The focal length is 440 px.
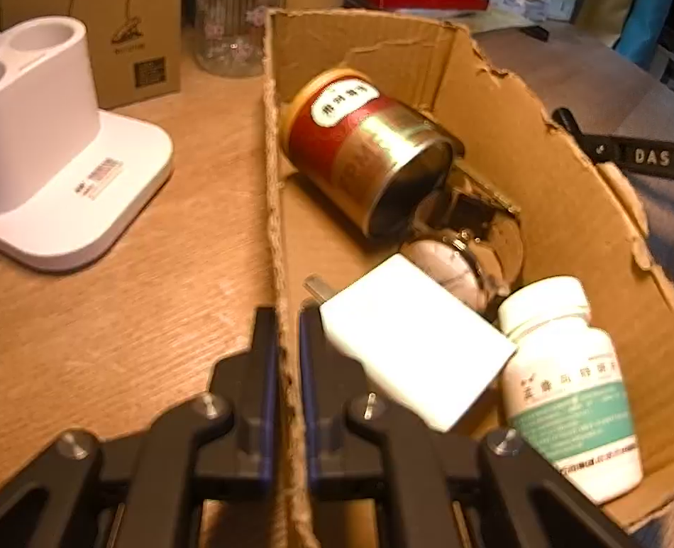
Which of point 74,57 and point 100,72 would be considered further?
point 100,72

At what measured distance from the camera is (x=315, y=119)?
0.578ft

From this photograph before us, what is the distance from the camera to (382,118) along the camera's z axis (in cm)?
17.1

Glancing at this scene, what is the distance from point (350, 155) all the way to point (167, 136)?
0.10m

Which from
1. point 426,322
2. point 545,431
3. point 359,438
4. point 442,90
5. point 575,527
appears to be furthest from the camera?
point 442,90

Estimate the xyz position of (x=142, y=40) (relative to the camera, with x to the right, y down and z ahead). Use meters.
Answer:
(-0.115, -0.138, 0.213)

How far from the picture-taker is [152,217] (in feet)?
0.61

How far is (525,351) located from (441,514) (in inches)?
3.53

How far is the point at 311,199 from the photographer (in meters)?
0.21

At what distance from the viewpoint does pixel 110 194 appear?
174mm

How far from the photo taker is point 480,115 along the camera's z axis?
0.720ft

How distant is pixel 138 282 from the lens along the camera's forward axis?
0.16m

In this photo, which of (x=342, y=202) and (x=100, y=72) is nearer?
(x=342, y=202)

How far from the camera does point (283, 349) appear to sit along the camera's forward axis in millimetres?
101

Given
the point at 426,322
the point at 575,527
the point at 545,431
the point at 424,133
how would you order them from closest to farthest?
the point at 575,527 → the point at 545,431 → the point at 426,322 → the point at 424,133

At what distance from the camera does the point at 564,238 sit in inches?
6.41

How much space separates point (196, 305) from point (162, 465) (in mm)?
105

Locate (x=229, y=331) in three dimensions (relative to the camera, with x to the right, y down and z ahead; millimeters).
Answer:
(-40, 22, 160)

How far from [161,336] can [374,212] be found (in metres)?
0.10

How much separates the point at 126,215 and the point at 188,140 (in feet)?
0.23

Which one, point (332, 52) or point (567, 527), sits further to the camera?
point (332, 52)

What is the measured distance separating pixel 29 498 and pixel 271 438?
4.6 centimetres

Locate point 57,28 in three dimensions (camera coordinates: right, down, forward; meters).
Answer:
(-0.138, -0.119, 0.157)
